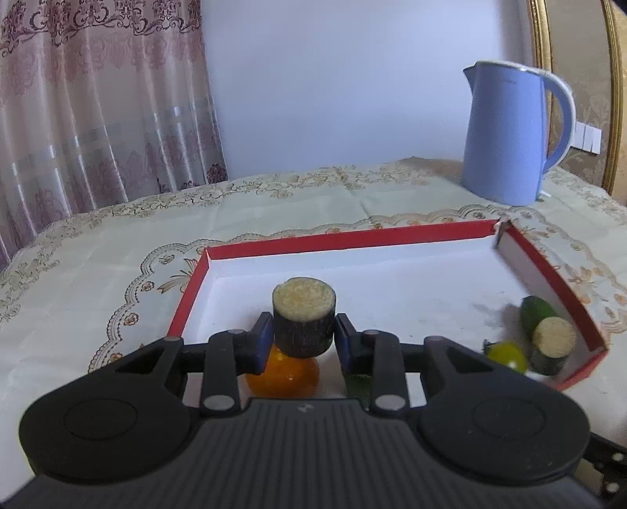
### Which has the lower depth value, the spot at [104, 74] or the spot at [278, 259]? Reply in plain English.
The spot at [278, 259] is nearer the lens.

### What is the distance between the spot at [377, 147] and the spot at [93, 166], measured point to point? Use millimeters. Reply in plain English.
About 994 mm.

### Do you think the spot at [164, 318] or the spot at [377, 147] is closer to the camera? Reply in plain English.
That's the spot at [164, 318].

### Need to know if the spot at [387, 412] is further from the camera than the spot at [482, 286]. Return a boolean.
false

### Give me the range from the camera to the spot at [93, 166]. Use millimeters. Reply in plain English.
Approximately 716 mm.

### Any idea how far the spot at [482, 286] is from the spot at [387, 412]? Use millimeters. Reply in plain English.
They're about 233 mm apart.

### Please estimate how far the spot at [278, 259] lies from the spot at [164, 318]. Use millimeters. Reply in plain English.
~124 mm

